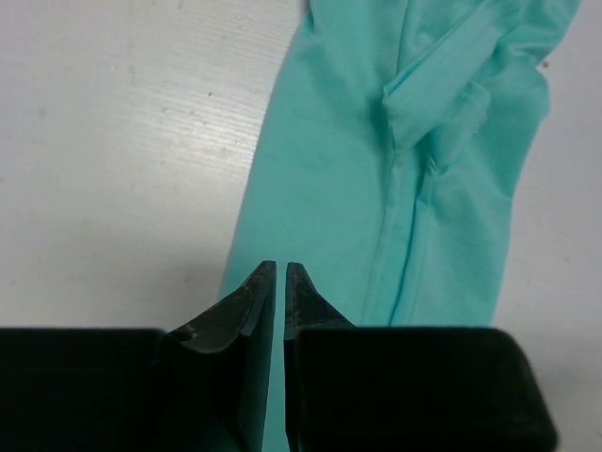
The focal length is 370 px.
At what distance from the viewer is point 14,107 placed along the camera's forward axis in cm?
24.2

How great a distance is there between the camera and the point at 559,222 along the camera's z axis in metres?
0.339

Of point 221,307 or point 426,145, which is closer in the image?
point 221,307

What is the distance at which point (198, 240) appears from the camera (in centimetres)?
27.4

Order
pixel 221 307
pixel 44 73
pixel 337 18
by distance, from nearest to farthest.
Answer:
pixel 221 307 → pixel 44 73 → pixel 337 18

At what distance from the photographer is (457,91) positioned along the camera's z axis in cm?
28.3

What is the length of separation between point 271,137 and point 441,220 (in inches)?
6.13

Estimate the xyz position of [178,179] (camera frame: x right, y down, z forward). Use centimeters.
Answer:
(-8.4, -3.6, 26.7)

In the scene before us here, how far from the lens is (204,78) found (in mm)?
265

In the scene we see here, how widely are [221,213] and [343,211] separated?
0.308 feet

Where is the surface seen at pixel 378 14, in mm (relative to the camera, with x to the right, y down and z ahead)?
(64, -162, 276)

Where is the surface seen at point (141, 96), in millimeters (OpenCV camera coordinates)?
(-107, -93, 258)

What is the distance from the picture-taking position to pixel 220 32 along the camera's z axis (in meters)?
0.265

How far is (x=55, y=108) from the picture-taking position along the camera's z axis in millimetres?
247

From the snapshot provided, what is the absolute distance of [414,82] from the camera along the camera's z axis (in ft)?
0.898

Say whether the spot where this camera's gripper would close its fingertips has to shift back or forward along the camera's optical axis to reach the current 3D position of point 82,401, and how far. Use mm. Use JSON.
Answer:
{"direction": "back", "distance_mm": 110}

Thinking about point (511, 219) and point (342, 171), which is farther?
point (511, 219)

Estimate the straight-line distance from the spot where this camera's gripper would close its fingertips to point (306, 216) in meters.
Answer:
0.139

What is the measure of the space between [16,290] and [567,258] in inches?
18.10

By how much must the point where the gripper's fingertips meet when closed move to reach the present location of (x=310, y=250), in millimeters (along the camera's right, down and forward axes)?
(18, 0, 137)

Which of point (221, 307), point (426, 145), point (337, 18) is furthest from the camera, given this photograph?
point (426, 145)

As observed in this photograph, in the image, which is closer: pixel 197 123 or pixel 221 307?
pixel 221 307

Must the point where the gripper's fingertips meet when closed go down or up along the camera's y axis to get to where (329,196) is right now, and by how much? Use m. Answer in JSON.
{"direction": "up", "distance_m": 0.042}

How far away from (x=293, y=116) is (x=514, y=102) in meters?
0.176

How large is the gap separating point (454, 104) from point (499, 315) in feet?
0.631

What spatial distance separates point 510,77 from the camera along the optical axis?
11.47 inches

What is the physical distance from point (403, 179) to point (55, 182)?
0.255 m
